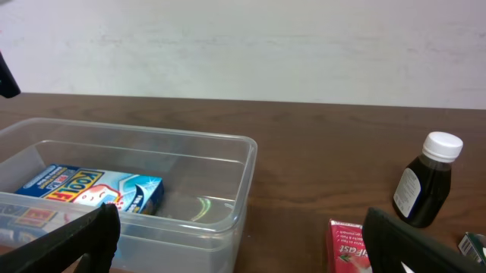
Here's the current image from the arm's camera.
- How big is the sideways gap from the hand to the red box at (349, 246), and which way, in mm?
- right 103 mm
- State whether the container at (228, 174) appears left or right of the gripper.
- left
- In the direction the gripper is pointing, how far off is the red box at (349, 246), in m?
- approximately 0.097 m
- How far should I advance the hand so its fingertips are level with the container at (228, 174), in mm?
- approximately 185 mm
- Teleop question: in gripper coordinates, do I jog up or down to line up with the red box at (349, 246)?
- down
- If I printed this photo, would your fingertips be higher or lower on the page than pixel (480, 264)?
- higher
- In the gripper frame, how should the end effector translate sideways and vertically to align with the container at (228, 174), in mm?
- left 16 mm / down 100 mm
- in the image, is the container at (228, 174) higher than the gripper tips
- yes
